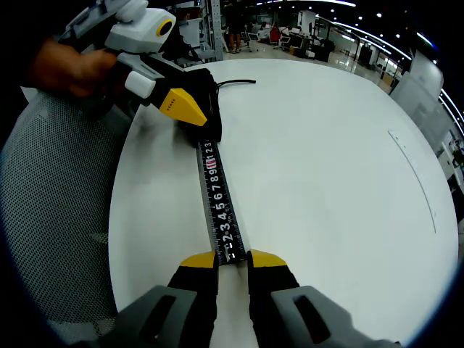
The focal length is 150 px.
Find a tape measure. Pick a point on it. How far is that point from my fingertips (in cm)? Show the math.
Where the fingertips would meet: at (239, 248), depth ≈ 12.5 cm
Tape measure: at (221, 220), depth ≈ 12.8 cm
Forward = object depth - fingertip depth = 12.8 - 12.5 = 0.3 cm
Right of the fingertips ≈ -1.5 cm
Down from the fingertips ≈ -2.5 cm
Total distance = √(forward² + right² + down²) = √(0.3² + (-1.5)² + (-2.5)²) = 2.9 cm
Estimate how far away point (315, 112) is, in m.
0.239
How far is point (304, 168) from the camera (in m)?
0.172
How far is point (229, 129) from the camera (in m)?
0.210
